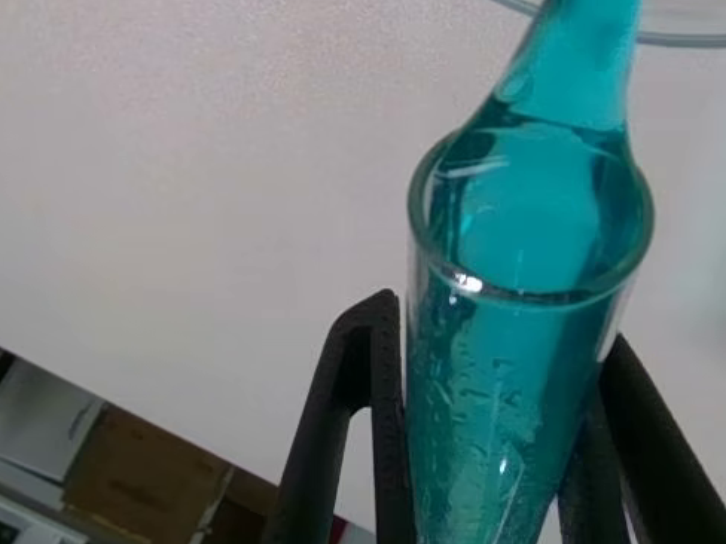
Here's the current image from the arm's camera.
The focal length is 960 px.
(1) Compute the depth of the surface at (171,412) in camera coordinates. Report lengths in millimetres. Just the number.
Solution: 445
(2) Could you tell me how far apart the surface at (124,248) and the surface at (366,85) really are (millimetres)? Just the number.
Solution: 141
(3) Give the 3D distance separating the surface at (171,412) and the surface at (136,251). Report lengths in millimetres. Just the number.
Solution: 147
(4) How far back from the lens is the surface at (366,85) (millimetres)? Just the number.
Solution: 207
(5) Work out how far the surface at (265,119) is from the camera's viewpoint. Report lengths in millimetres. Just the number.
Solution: 231
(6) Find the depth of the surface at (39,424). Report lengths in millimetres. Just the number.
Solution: 2635
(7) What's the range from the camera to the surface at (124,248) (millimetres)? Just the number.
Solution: 319
